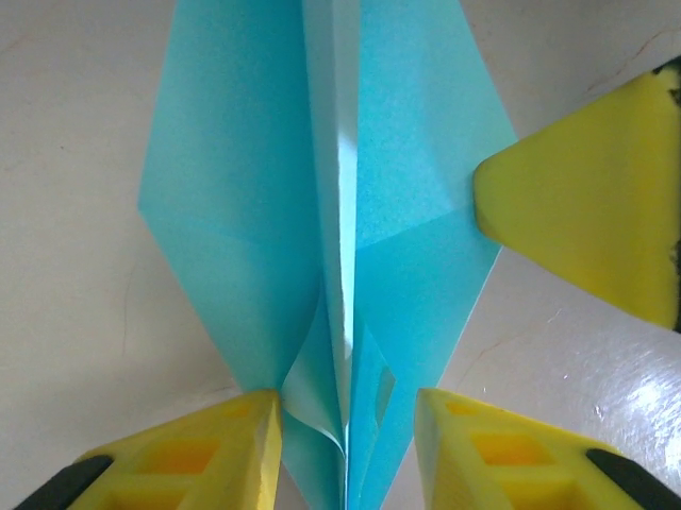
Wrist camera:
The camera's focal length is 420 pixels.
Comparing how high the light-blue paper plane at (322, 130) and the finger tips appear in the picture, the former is higher.
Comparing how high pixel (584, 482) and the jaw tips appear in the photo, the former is lower.
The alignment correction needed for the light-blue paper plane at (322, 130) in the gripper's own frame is 0 in left and 2 in up.
